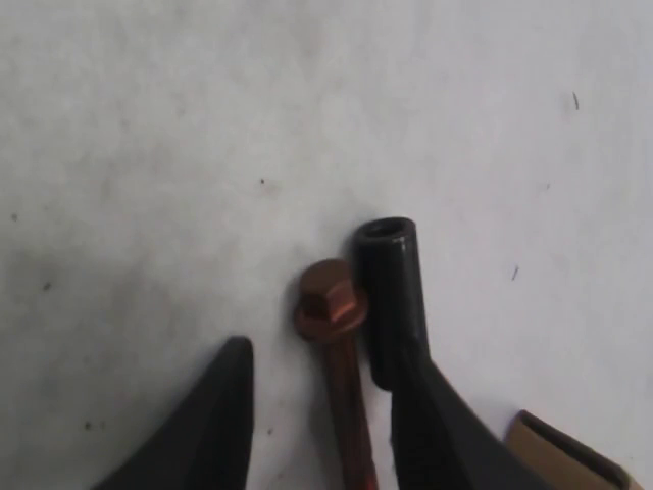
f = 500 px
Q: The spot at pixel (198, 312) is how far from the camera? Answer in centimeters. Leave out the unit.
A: 11.5
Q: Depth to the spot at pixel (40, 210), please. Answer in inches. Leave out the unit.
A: 3.8
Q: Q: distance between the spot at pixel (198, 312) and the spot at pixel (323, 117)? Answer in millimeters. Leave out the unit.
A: 55
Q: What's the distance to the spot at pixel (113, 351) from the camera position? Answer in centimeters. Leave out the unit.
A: 10.8
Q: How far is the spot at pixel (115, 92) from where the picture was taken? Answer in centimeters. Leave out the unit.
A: 10.0
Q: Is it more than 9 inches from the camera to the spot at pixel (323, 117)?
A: No.
